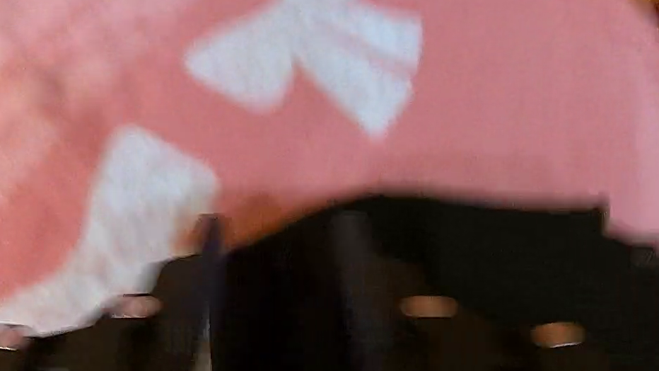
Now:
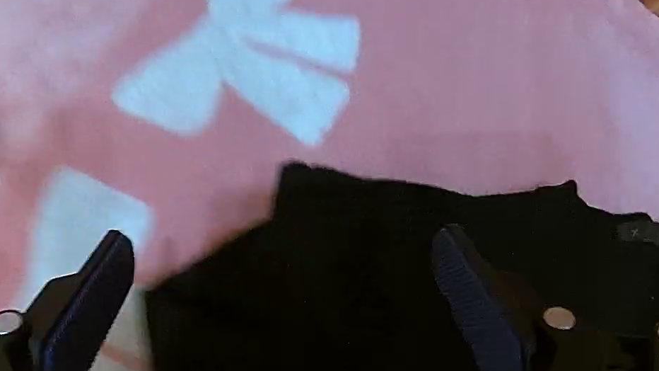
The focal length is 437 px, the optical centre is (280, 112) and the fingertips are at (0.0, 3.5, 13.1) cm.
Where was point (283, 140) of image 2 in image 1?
[350, 127]
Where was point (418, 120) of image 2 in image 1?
[471, 125]
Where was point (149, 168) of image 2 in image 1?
[219, 137]
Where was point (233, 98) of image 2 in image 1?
[305, 79]
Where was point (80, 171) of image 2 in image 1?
[146, 133]
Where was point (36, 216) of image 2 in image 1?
[94, 173]
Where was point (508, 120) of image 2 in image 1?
[547, 137]
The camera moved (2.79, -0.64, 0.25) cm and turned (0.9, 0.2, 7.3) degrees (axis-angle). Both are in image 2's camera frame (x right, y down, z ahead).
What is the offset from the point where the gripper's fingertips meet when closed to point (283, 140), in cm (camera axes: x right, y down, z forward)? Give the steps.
Match in image 1: (350, 127)
Lens distortion: small
Corrected for the turn = (350, 127) rotated by (-0.9, -0.2, -7.3) degrees = (350, 125)
Disparity in x = 350 − 283 = 67 px
Pixels from centre = 350 − 280 = 70 px
Depth = (focal length × move right − pixels from centre × move ahead) ÷ disparity = (437 × 2.79 − 70 × 0.25) ÷ 67 = (1219.23 − 17.5) ÷ 67 = 1201.73 ÷ 67 = 17.9 cm
Right of the camera = (x − centre x) × depth ÷ focal length = (283 − 280) × 17.9 ÷ 437 = 0.1 cm
Down from the camera = (y − centre y) × depth ÷ focal length = (140 − 112) × 17.9 ÷ 437 = 1.1 cm
From the fingertips = (right, down, depth) − fingertips = (0.1, 1.1, 17.9) − (0.0, 3.5, 13.1) = (0.1, -2.4, 4.8) cm
If I closed now, would that point be between the fingertips? no
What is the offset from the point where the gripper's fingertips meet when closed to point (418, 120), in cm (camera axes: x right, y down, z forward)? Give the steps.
Match in image 1: (471, 125)
Lens distortion: too large to triangulate
Estimated depth ≈ 19.4 cm
Right of the camera ≈ 6.3 cm
Down from the camera ≈ 0.4 cm
From the fingertips = (right, down, depth) − fingertips = (6.3, 0.4, 19.4) − (0.0, 3.5, 13.1) = (6.3, -3.1, 6.3) cm
If I closed now, would that point be between the fingertips? no
